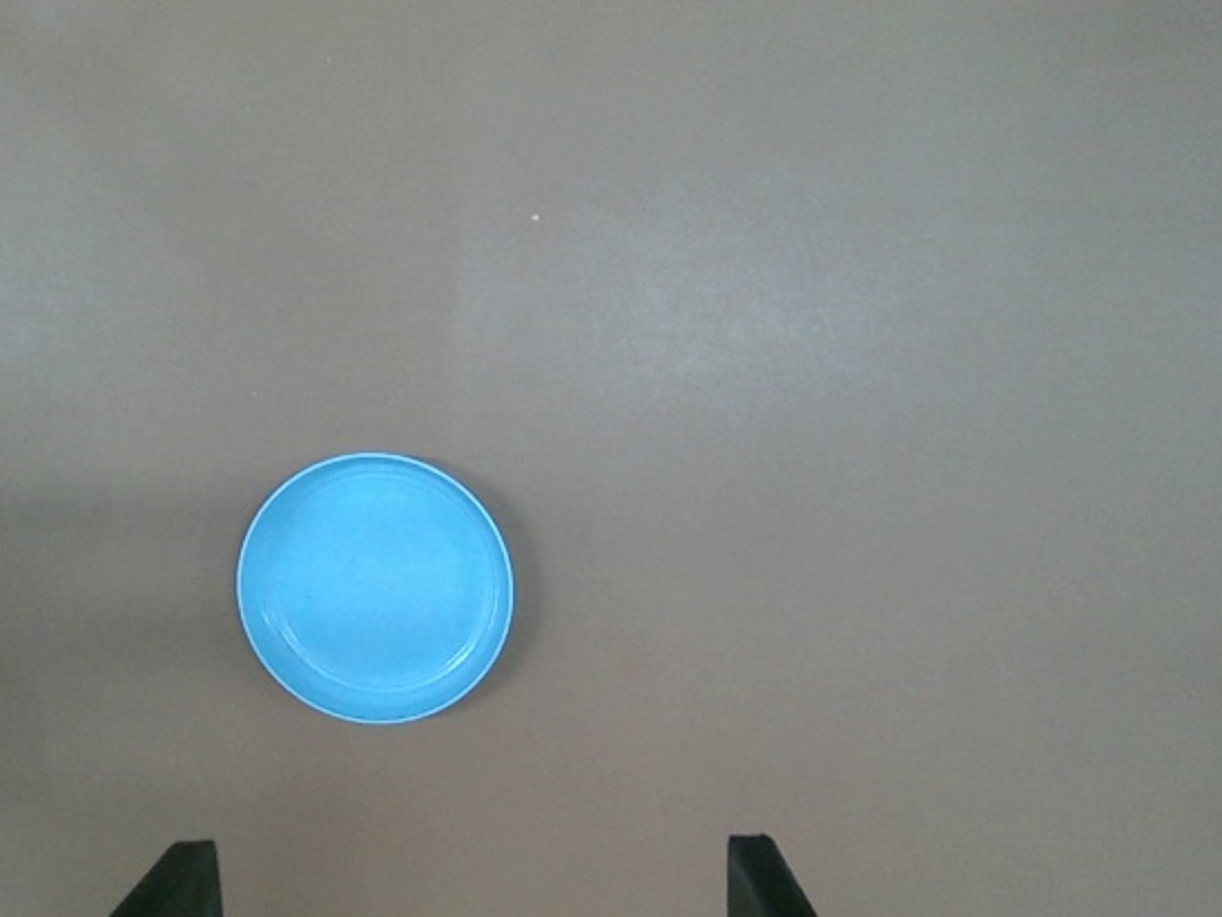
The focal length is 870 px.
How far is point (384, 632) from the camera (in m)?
0.632
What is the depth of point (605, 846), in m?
0.666
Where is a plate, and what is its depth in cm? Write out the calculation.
Pixel: (375, 567)
Edge pixels: (239, 587), (511, 587)
Apparent size = 511 − 239 = 272 px
Real size ≈ 19.5 cm
Depth = focal length × real size / apparent size = 870 × 19.5 / 272 = 62.4 cm
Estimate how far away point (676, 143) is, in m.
0.582
